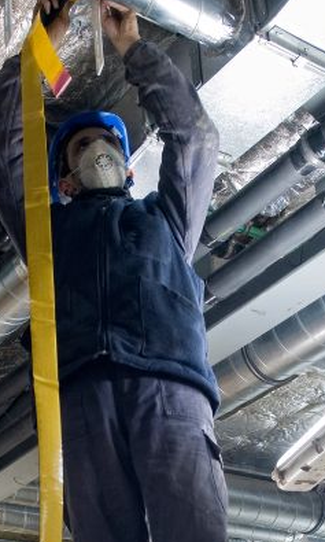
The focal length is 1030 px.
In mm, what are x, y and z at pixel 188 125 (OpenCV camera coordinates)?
(53, -295, 2128)

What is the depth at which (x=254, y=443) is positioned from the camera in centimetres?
522

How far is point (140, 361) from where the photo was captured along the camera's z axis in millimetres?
1817

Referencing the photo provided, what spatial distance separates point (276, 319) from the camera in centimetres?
346

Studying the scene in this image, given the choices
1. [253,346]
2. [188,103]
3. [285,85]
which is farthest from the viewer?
[253,346]

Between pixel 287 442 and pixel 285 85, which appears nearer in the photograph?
pixel 285 85

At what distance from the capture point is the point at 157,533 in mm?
1712

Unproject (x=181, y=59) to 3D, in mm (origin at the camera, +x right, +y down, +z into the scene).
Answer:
(49, -543, 2708)

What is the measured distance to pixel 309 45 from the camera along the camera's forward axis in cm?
244

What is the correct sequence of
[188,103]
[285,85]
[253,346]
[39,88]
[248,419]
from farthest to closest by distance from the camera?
[248,419] > [253,346] > [285,85] > [188,103] > [39,88]

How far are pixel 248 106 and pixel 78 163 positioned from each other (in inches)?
24.1

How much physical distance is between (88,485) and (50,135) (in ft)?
4.46

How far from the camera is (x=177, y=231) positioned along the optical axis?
211 centimetres

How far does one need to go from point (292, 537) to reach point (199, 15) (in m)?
3.55

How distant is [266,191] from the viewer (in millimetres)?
2903

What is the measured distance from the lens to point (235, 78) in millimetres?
2540

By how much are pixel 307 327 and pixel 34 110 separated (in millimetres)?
1960

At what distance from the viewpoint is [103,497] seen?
1786 millimetres

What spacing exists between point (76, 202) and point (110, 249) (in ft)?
0.63

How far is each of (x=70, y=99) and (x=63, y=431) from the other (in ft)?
4.48

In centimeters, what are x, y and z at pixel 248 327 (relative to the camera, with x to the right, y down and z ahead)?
(29, 19, 350)

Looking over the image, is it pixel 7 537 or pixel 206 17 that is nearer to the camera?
pixel 206 17

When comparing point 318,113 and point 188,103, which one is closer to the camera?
point 188,103
